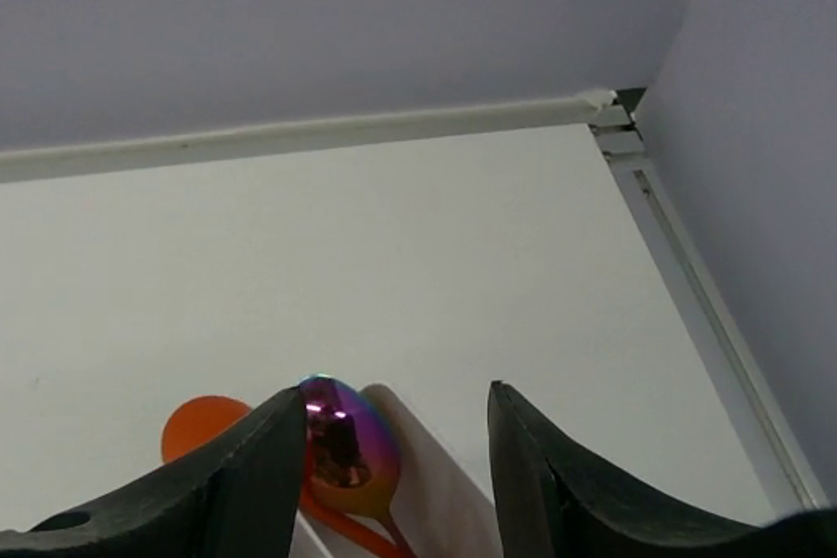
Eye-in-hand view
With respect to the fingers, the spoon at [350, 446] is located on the left.
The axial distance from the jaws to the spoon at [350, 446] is 1.8 centimetres.
